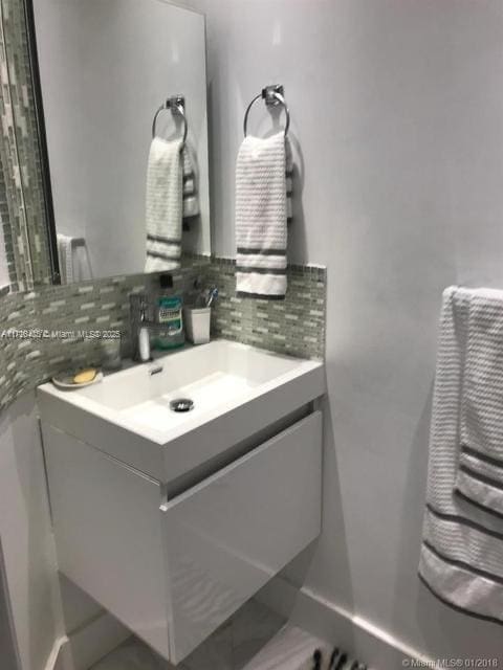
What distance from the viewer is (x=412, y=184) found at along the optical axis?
1.28 metres

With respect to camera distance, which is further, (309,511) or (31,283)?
(309,511)

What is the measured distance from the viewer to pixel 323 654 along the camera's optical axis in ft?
5.68

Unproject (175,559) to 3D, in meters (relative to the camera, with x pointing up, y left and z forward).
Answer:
(-0.51, 0.17, 1.20)

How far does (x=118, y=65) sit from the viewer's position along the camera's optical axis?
143cm

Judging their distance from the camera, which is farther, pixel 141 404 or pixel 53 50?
pixel 141 404

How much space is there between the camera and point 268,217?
1.45 meters

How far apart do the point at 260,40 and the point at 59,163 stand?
64 cm

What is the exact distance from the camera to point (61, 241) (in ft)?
4.47

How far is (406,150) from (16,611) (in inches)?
59.8

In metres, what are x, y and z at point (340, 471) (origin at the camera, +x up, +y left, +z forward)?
(-0.41, -0.27, 1.61)

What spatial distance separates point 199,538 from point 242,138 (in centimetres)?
110

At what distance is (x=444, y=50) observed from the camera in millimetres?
1166

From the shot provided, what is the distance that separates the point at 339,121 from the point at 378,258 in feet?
1.19

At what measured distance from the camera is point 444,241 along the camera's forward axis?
4.13ft

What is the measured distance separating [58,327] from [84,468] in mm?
382

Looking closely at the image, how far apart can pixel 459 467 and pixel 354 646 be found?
2.76 ft

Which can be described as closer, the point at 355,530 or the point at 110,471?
the point at 110,471

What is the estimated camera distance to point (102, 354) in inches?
60.4

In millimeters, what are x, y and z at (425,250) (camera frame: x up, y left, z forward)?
(204, -422, 1292)

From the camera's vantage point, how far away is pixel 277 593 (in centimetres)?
188
